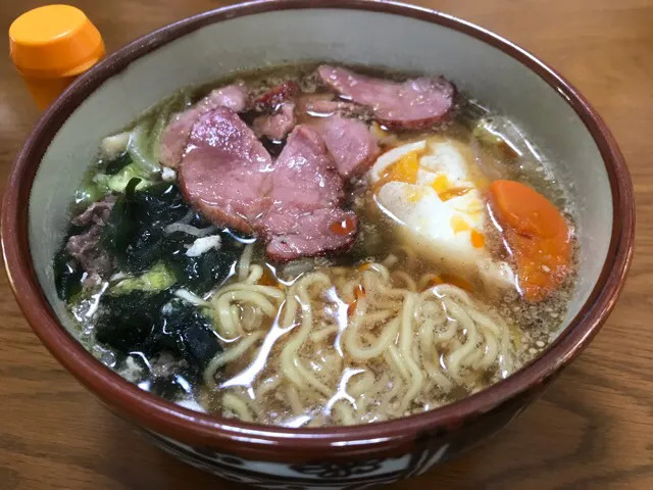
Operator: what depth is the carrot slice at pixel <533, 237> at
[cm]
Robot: 29.4
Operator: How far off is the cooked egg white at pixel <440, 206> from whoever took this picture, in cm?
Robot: 30.1
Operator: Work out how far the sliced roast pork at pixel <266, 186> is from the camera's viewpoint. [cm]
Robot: 31.0
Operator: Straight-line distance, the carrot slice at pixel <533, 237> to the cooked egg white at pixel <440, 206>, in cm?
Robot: 3.1
